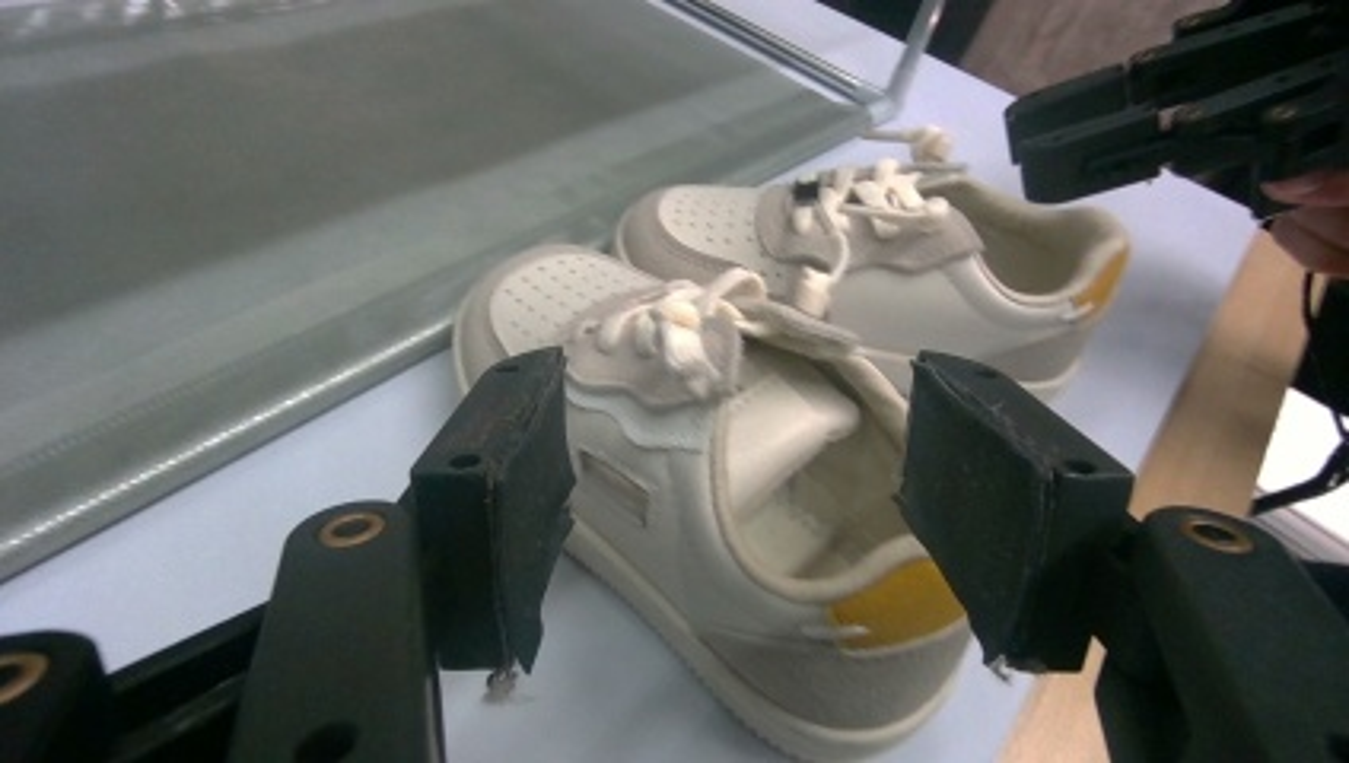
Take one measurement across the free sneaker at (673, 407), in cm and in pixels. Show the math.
True size ≈ 15.3 cm
Edges: (519, 257), (950, 679)
Size in pixels = √((950 − 519)² + (679 − 257)²) = 603 px
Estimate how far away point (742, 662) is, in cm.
14.5
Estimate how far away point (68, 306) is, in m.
0.202
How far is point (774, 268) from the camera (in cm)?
21.0
